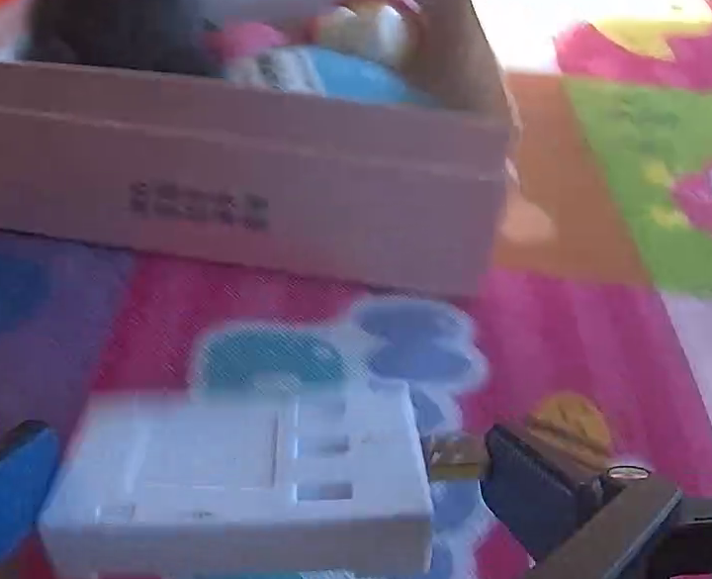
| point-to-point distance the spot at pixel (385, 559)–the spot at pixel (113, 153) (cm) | 16.1 |
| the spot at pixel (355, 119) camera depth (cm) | 21.3 |
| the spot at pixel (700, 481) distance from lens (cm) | 20.4 |
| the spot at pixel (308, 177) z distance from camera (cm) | 22.4 |
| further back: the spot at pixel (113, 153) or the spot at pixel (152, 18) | spot at pixel (152, 18) |
